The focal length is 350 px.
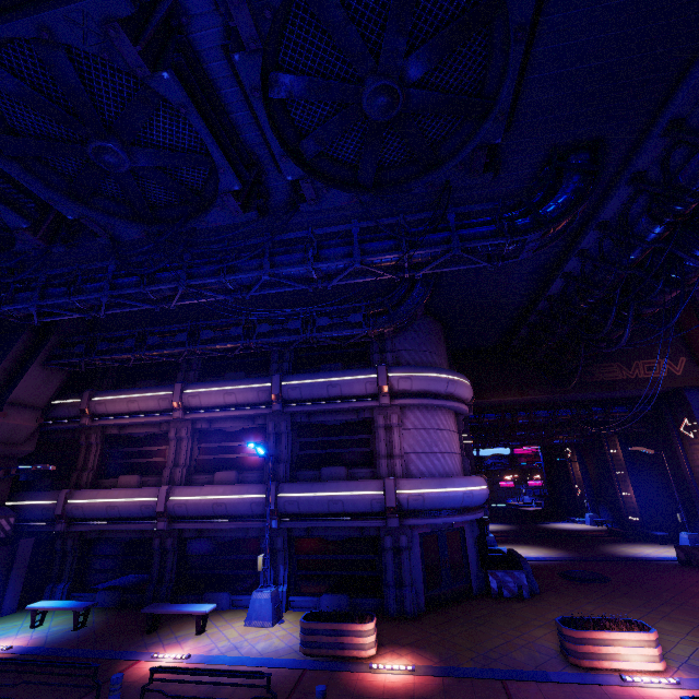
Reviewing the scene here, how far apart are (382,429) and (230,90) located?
1251cm

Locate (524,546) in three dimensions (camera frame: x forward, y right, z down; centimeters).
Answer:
(2427, 1217, 1369)

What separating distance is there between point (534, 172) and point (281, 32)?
7.47 metres

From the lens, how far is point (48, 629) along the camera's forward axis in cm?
1265

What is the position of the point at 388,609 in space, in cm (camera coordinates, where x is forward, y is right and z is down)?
(1288, 143, 960)

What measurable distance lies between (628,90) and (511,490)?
6942 cm

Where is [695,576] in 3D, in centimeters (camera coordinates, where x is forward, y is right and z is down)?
(1627, 1609, 1055)

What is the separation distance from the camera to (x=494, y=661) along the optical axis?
942 cm

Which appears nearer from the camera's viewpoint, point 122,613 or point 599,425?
point 122,613

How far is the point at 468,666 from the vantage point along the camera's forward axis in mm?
9195

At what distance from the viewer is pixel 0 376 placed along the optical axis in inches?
588

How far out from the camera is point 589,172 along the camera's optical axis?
8.89 meters

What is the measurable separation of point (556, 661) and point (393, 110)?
14.0 meters

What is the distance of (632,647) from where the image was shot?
28.9 ft

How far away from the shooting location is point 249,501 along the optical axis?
1431cm

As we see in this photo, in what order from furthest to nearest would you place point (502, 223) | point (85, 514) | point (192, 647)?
point (85, 514), point (192, 647), point (502, 223)

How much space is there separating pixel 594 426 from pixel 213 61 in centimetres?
2935

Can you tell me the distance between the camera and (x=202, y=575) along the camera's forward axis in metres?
14.9

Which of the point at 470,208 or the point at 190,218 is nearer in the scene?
the point at 470,208

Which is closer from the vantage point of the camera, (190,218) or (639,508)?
(190,218)

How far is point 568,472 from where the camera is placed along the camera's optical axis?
4041cm

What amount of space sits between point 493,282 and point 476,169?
8.07m

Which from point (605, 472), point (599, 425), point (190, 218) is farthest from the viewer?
point (605, 472)
